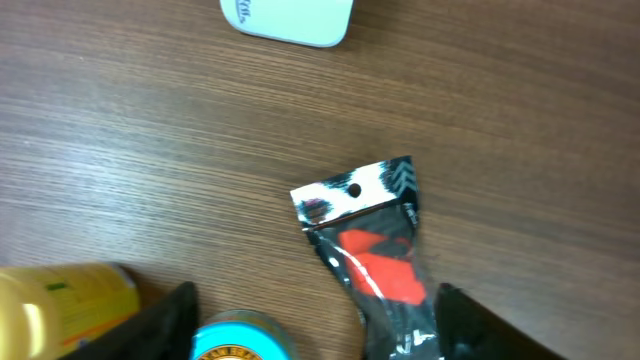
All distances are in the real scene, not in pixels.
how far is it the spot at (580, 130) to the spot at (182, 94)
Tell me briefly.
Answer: Straight line: 0.301 meters.
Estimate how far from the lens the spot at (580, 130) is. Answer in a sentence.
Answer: It's roughly 0.247 meters from the lens.
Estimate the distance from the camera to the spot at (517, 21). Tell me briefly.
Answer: Maybe 0.264 meters.
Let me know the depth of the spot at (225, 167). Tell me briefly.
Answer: Looks like 0.224 meters.
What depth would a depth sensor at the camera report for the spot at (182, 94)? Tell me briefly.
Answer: Approximately 0.234 meters.
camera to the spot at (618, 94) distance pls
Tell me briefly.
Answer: Roughly 0.256 meters.
